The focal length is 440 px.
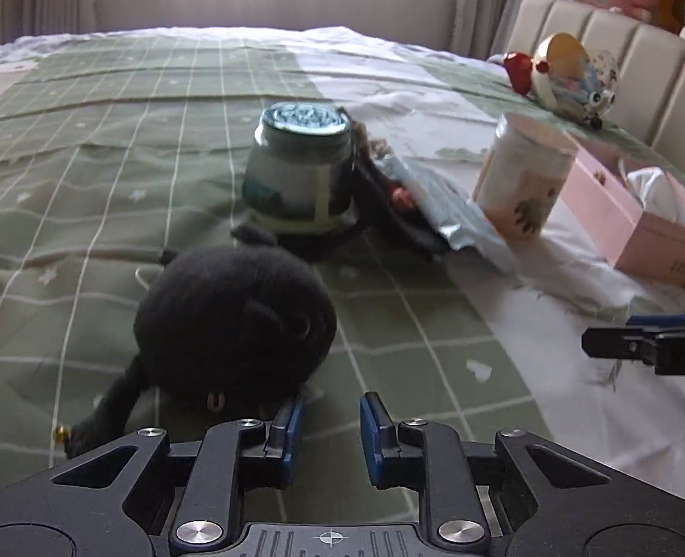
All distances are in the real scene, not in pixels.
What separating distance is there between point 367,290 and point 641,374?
213mm

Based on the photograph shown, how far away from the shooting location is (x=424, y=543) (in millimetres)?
58

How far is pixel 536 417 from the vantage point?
22.2 centimetres

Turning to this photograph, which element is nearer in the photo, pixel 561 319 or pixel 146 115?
pixel 561 319

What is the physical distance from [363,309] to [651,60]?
3.797ft

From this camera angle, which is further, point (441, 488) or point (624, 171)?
point (624, 171)

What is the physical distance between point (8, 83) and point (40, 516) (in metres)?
0.864

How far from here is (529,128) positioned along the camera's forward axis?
34.4 centimetres

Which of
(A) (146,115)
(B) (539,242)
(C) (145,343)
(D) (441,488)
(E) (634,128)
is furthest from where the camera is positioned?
(E) (634,128)

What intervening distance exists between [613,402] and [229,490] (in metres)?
0.263

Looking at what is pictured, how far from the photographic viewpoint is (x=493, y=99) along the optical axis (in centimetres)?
87.2

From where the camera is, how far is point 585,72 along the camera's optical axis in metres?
0.874

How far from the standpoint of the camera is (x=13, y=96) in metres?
0.532

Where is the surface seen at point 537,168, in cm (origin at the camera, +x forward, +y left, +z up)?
(33.3, -16.0, 9.1)

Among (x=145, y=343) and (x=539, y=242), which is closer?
(x=145, y=343)

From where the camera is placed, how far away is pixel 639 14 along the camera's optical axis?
110.6cm

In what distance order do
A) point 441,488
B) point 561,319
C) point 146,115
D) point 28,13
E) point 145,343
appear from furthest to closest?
point 28,13 → point 146,115 → point 561,319 → point 145,343 → point 441,488

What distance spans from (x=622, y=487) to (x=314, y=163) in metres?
0.281

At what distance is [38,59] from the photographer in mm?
703

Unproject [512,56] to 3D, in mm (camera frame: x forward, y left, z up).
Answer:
(989, -440, 573)

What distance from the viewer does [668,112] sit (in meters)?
0.835

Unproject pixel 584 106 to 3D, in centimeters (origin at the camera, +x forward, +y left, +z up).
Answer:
(87.5, -56.4, 40.3)

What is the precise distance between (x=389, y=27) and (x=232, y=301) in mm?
2341
